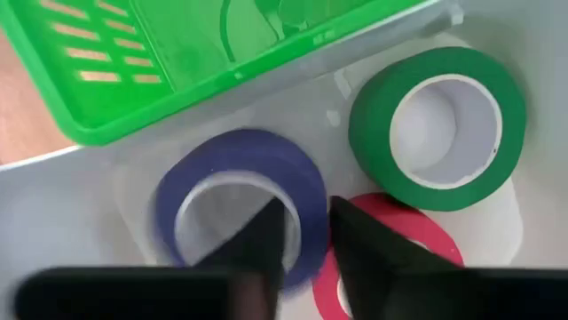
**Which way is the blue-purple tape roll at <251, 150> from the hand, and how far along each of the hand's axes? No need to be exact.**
left: 21 mm; up: 25 mm; back: 8 mm

